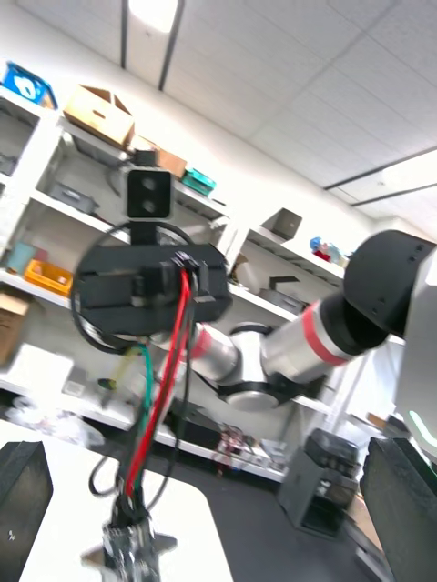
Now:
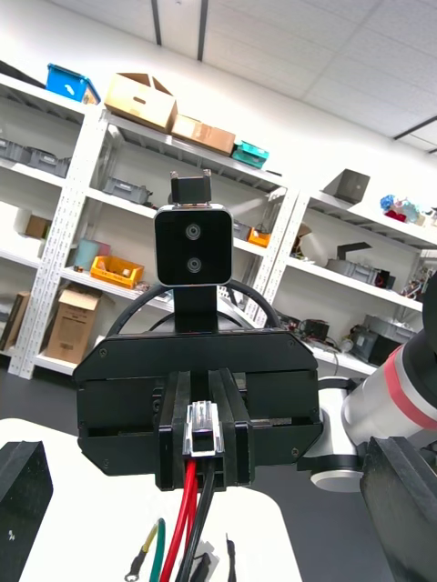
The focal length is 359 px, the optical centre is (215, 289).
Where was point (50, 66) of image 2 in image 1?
[10, 65]
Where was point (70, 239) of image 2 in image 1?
[7, 239]
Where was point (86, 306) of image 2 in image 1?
[15, 309]
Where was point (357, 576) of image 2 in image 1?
out of view
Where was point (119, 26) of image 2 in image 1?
[85, 43]
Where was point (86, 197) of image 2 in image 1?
[31, 199]
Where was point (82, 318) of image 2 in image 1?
[7, 323]
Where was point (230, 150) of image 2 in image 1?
[181, 175]
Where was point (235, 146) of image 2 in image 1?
[186, 172]
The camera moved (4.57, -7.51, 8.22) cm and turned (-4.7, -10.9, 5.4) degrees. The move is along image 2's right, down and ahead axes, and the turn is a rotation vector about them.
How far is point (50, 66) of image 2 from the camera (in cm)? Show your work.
Match in image 1: (10, 65)
Lens distortion: too large to triangulate
Estimated depth ≈ 211.9 cm
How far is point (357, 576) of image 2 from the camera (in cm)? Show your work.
Match in image 1: out of view, so can't triangulate
Estimated depth ≈ 157.8 cm
